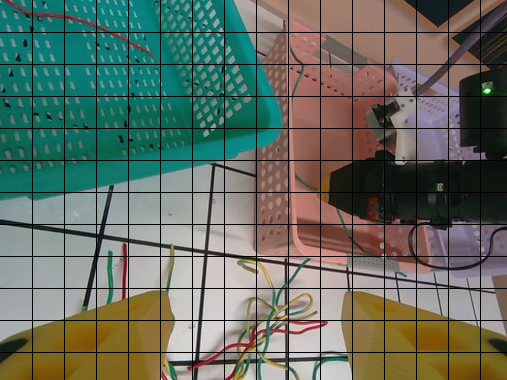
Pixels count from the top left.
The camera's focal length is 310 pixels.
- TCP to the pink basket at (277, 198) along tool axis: 20.6 cm.
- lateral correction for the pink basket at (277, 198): 2.3 cm right.
